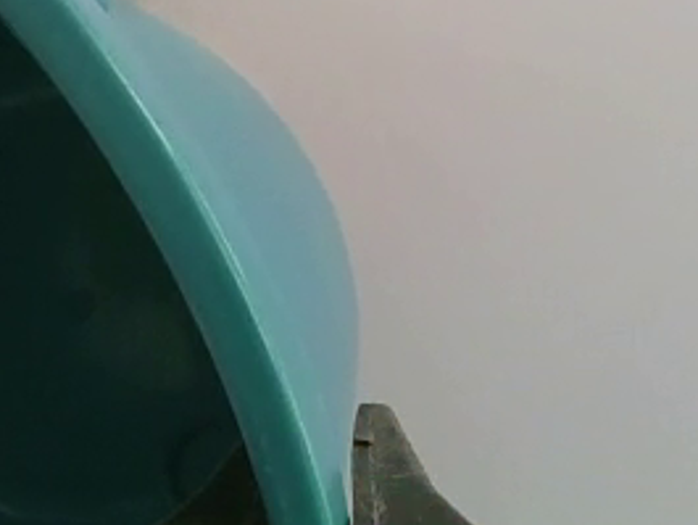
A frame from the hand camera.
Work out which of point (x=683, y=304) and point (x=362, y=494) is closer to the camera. Point (x=362, y=494).
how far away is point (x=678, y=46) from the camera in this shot Approximately 43.6 centimeters.
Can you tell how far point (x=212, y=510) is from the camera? Approximately 10.0 centimeters.
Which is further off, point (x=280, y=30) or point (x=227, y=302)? Point (x=280, y=30).
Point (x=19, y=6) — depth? Approximately 9.2 centimeters.
